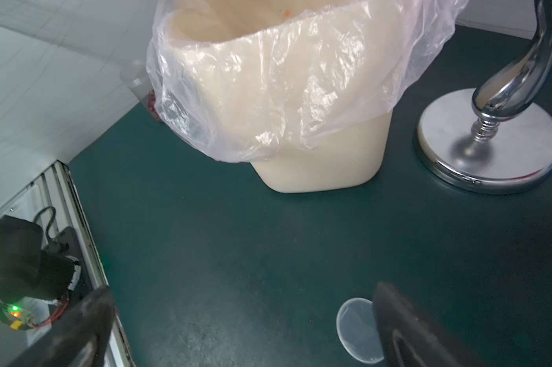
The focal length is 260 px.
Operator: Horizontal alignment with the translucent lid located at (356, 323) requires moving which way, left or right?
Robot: Easy: right.
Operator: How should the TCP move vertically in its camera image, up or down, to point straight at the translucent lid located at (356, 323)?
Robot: Down, as the camera sees it.
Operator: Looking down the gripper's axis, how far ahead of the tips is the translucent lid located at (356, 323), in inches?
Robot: Estimated 4.8 inches.
